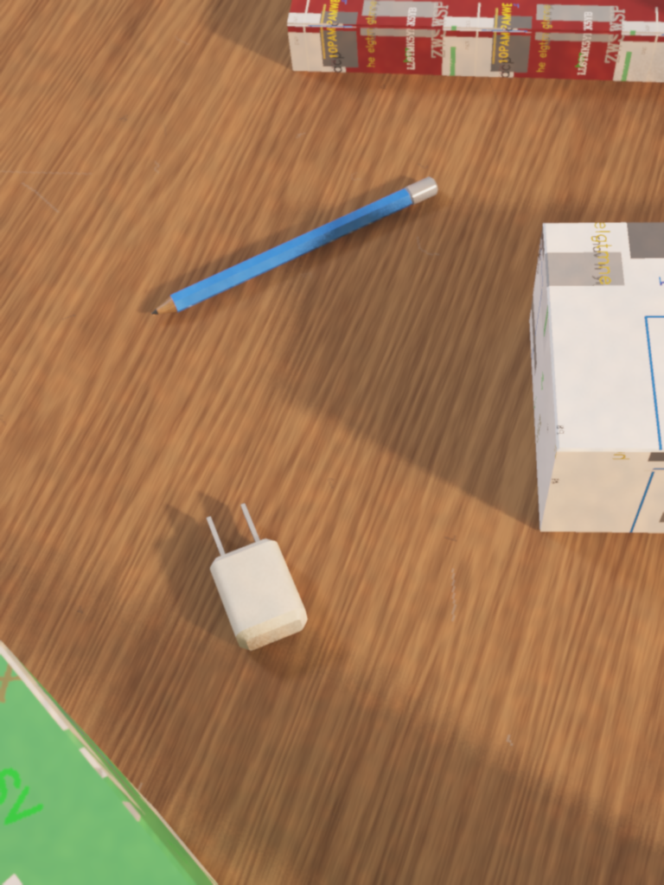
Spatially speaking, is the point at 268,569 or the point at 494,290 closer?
the point at 268,569

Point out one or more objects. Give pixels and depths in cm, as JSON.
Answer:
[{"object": "pencil", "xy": [298, 246], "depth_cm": 45.7}]

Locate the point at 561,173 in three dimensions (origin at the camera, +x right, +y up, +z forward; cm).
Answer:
(9.7, 11.3, 47.7)

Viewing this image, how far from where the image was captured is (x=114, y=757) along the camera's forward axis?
0.365 m

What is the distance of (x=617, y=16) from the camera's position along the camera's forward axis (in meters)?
0.484

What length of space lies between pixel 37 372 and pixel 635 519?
0.762 feet

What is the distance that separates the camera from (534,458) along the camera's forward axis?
0.409 meters

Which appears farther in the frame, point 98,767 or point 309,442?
point 309,442

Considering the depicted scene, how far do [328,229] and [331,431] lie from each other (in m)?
0.092

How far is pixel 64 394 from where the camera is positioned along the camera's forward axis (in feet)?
1.435

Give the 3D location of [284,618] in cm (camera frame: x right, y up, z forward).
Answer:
(-1.6, -5.7, 36.9)

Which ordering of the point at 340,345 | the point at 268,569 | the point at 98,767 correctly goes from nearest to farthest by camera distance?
1. the point at 98,767
2. the point at 268,569
3. the point at 340,345

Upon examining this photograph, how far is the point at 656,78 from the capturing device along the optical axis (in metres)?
0.498

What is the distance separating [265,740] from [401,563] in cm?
7.6

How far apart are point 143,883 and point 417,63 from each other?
1.354 feet

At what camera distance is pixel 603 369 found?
1.174 ft

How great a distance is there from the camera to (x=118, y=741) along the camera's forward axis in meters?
0.368

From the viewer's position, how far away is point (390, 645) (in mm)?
378
